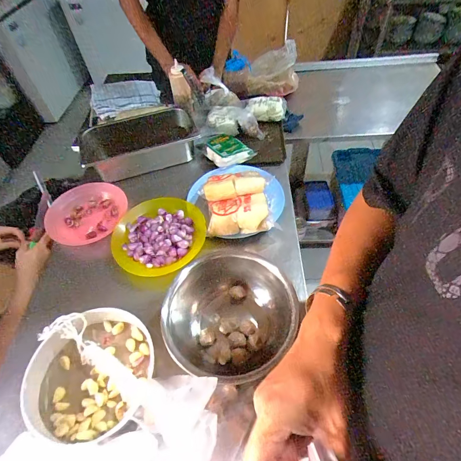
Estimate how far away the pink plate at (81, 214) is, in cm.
78.2
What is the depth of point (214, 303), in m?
0.51
